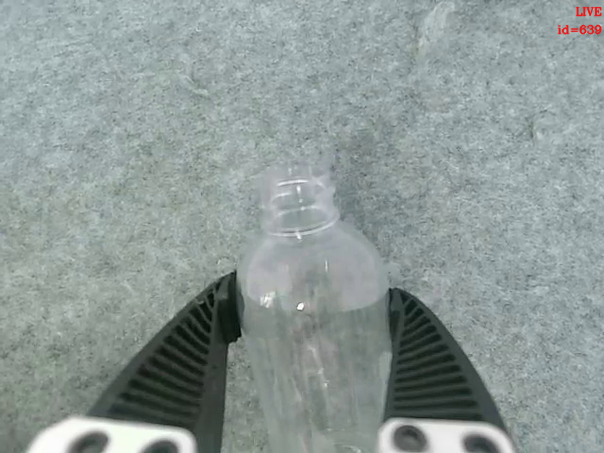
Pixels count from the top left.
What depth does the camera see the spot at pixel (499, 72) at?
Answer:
That's 9.3 in.
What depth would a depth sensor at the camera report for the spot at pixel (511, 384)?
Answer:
7.7 in or so.
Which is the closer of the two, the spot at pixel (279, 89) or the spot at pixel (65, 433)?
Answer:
The spot at pixel (65, 433) is the nearer one.
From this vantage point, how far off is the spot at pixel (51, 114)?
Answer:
The depth is 9.8 in.
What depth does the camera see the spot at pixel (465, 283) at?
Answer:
Around 8.3 in.
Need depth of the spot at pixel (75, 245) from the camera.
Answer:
I'd estimate 9.1 in.
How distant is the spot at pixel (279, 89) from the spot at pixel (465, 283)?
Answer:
Looks like 5.7 in.
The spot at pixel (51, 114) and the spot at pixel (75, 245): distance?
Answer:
Straight line: 3.2 in.
